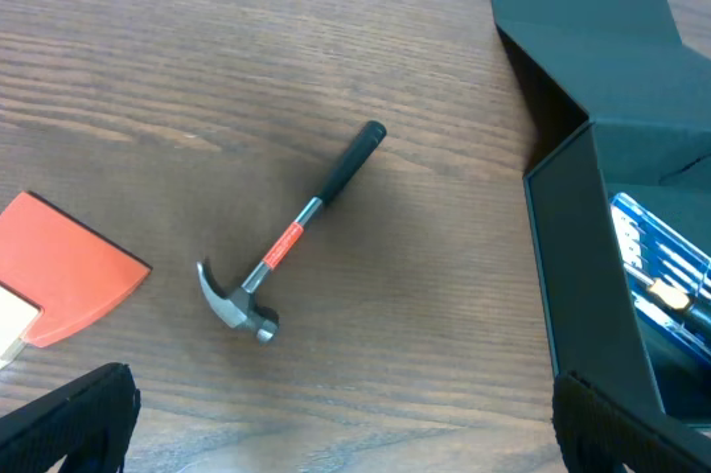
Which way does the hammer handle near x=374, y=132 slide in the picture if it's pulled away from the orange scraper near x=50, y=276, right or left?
right

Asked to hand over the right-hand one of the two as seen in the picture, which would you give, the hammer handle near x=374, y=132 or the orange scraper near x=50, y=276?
the hammer handle

